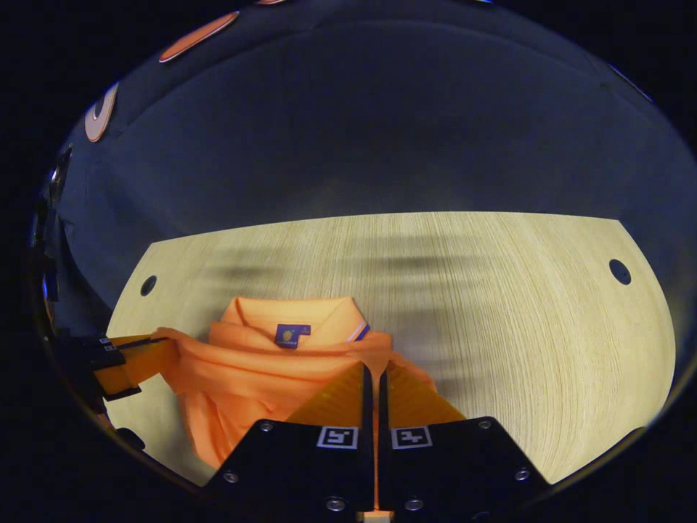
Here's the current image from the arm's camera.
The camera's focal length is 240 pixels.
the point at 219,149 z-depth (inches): 8.8
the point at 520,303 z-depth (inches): 7.6
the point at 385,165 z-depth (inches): 9.5
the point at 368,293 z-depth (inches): 9.4
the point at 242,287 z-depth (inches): 11.0
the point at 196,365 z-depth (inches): 7.2
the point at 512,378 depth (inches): 5.8
